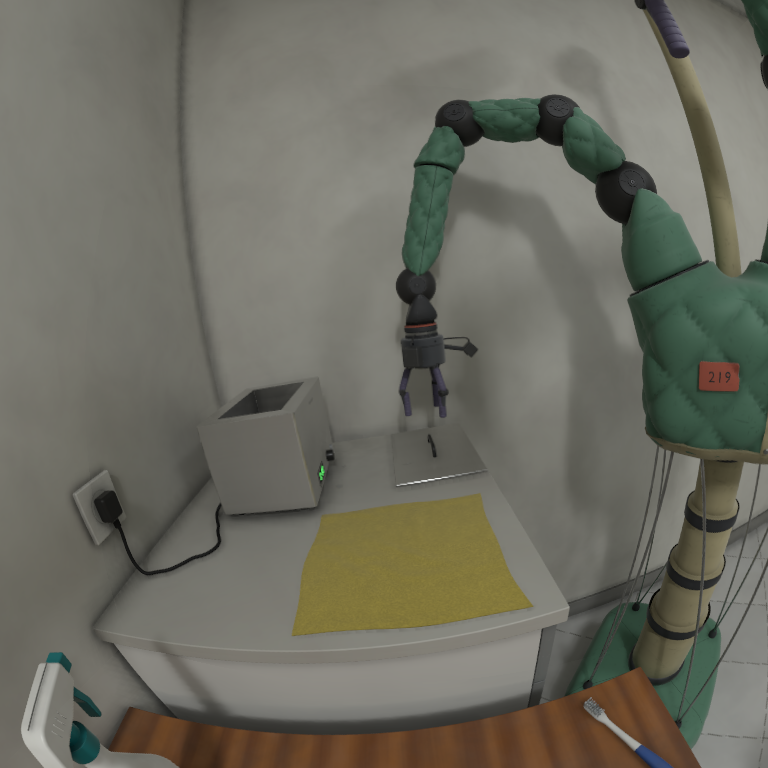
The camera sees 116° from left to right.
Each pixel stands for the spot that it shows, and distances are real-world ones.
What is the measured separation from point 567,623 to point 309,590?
1.228 meters

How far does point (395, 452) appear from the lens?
0.797 meters

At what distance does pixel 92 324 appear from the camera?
1.560ft

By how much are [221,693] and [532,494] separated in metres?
0.933

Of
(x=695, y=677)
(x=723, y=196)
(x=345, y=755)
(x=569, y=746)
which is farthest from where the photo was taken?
(x=695, y=677)

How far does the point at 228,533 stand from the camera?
1.869 feet

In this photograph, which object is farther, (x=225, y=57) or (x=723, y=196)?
(x=225, y=57)

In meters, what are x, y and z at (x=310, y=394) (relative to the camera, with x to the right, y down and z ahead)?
(-0.140, 0.020, 0.715)

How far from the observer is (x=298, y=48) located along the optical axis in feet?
2.384

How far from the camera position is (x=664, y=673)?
58.9 centimetres

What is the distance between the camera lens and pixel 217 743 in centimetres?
29.0

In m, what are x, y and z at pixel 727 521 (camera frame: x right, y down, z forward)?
(0.664, 0.266, 0.489)

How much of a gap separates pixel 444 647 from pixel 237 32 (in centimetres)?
141.5

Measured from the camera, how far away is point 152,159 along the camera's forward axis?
647mm

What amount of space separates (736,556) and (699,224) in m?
1.413

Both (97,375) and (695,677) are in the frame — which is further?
(695,677)

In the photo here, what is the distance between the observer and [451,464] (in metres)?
0.698

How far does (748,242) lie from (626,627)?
1.376 m

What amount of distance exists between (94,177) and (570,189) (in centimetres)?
107.5

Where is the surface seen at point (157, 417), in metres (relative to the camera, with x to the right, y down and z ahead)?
(-0.434, 0.064, 0.639)

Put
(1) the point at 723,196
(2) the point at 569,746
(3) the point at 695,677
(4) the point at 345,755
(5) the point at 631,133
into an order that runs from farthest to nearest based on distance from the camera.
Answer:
1. (5) the point at 631,133
2. (3) the point at 695,677
3. (1) the point at 723,196
4. (4) the point at 345,755
5. (2) the point at 569,746

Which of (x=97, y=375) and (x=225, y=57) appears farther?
(x=225, y=57)

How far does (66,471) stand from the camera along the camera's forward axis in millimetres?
380
